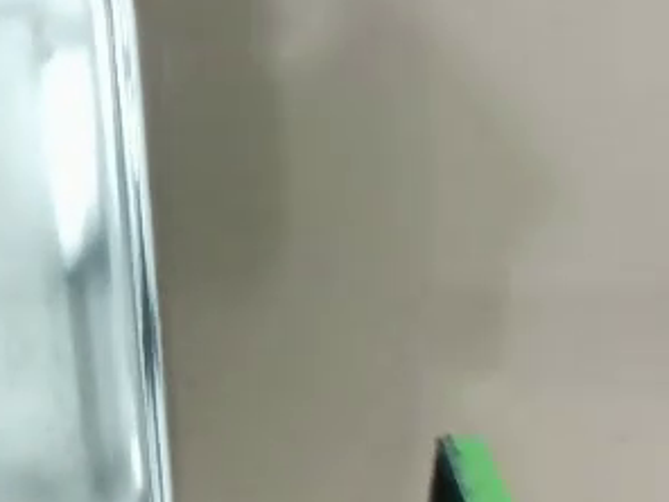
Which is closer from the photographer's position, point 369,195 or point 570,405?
point 369,195

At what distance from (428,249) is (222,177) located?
0.183ft

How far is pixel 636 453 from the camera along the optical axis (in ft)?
0.79

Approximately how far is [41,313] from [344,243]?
0.262 ft

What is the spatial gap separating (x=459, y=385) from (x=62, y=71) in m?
0.13

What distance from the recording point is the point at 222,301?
20.9 centimetres

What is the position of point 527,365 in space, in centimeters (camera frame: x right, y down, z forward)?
(5.5, 3.1, 22.6)

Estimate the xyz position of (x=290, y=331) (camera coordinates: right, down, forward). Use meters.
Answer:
(-0.011, 0.021, 0.214)

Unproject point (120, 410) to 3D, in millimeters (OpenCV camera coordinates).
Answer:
(-56, 42, 211)

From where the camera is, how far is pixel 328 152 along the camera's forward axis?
0.20 meters

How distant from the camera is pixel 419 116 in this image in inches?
7.99

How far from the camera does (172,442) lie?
0.715 feet

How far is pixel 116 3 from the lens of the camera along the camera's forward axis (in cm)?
17.8

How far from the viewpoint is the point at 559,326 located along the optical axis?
22.4cm

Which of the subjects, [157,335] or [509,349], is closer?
[157,335]

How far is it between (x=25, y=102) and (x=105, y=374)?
2.88 inches

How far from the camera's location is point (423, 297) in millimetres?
216

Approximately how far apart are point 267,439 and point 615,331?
0.338ft

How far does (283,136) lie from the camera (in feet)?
0.66

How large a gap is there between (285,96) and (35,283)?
79 mm
